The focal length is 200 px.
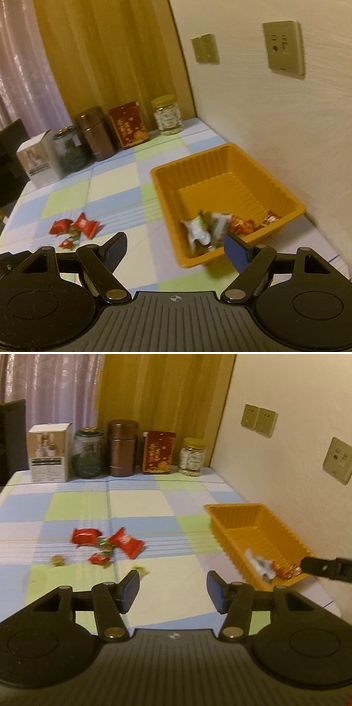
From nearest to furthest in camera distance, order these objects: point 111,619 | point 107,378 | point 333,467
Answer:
point 111,619 → point 333,467 → point 107,378

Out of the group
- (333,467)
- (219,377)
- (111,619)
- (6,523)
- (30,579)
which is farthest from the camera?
(219,377)

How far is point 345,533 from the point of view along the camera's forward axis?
1.146ft

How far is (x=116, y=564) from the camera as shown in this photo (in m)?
0.384

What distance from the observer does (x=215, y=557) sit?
446 millimetres

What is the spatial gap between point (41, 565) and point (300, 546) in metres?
0.585

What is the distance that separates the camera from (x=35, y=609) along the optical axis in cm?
6.6

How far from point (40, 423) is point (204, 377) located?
1250 mm

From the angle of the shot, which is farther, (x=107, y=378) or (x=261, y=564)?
(x=107, y=378)

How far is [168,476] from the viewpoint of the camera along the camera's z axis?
0.747m

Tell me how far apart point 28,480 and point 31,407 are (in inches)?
38.85

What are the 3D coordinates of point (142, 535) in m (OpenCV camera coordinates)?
(-0.077, 0.013, 0.465)

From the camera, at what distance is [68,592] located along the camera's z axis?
0.278 feet

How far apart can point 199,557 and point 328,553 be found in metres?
0.332

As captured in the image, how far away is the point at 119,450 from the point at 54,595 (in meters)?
0.636

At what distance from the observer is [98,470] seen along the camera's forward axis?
0.642m

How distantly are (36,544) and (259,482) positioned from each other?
66.5 centimetres

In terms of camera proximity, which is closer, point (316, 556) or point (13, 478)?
point (316, 556)

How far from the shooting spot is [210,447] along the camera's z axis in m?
0.836

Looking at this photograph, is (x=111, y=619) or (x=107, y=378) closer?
(x=111, y=619)

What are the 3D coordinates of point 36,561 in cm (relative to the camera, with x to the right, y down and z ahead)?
(-28.0, 6.6, 33.5)

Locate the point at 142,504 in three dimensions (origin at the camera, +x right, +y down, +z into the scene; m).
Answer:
(-0.096, -0.071, 0.568)

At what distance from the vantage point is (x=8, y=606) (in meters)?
0.242
